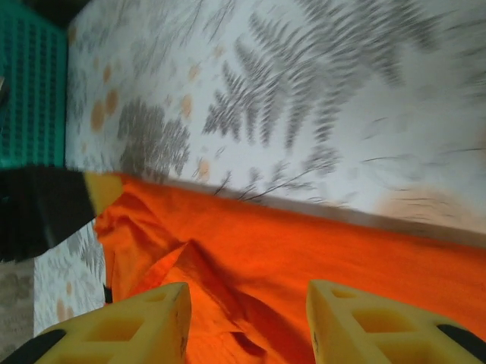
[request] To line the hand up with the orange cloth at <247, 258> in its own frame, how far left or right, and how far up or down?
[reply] right by 1 millimetre, down by 53 millimetres
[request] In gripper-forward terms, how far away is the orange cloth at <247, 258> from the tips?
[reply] 81 millimetres
